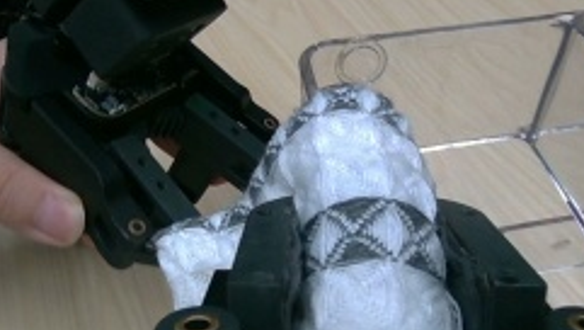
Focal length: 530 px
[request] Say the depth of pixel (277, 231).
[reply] about 0.087 m
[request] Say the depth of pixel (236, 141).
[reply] about 0.200 m
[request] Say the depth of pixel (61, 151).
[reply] about 0.170 m
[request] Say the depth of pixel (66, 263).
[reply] about 0.270 m
